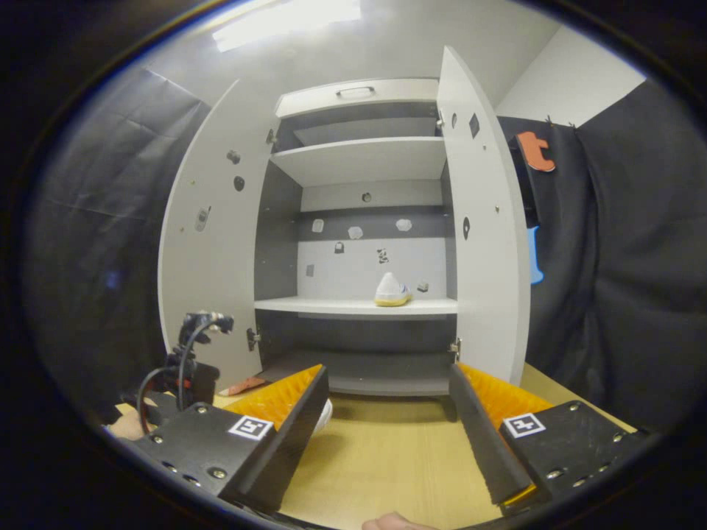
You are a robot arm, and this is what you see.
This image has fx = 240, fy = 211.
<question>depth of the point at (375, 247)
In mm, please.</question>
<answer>The camera is 761 mm from the point at (375, 247).</answer>
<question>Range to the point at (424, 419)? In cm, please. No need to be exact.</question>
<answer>The point at (424, 419) sits about 44 cm away.</answer>
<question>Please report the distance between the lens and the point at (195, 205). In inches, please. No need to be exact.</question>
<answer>14 in.</answer>
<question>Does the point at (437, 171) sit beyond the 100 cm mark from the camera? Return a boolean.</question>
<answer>false</answer>
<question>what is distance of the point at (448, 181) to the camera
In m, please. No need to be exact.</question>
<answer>I'd estimate 0.54 m.</answer>
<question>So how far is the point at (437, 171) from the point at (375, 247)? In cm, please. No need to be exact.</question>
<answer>My estimate is 35 cm.</answer>
